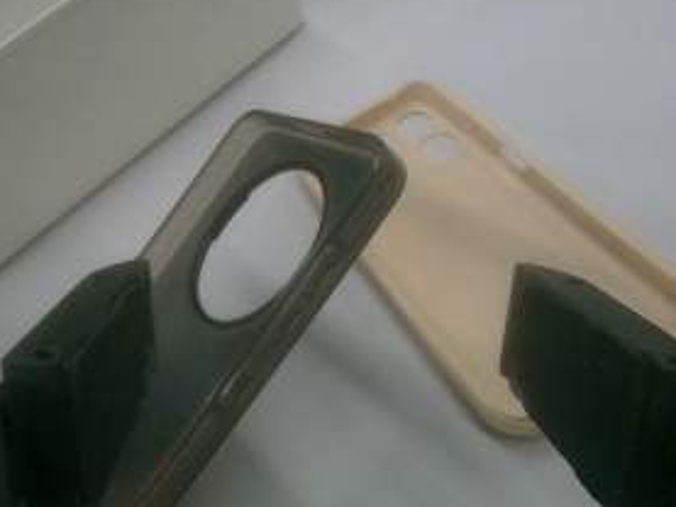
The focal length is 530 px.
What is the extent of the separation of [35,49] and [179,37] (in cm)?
7.6

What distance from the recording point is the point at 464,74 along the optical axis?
0.921 ft

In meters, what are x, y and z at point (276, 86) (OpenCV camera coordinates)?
(-0.037, -0.099, 0.311)

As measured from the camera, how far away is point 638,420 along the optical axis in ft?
0.239

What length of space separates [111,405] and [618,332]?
73 millimetres

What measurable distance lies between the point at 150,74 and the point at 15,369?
0.816ft

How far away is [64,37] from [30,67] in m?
0.021

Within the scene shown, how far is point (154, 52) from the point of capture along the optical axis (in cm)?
27.1

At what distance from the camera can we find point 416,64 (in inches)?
11.59

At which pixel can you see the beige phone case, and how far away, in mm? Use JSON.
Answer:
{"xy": [496, 257], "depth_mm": 213}

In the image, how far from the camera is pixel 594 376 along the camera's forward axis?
8.1cm

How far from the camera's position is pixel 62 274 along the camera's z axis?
26.1cm

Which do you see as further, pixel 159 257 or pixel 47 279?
pixel 47 279

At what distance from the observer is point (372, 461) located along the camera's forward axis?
179mm

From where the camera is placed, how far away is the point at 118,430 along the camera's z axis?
0.256 feet

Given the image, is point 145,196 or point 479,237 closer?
point 479,237

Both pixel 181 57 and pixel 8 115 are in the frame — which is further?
pixel 181 57

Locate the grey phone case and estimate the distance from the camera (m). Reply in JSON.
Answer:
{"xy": [252, 281], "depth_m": 0.233}

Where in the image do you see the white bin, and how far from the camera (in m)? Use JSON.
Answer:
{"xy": [45, 98], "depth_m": 0.242}

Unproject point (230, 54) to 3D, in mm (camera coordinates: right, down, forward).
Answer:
(-64, -117, 307)
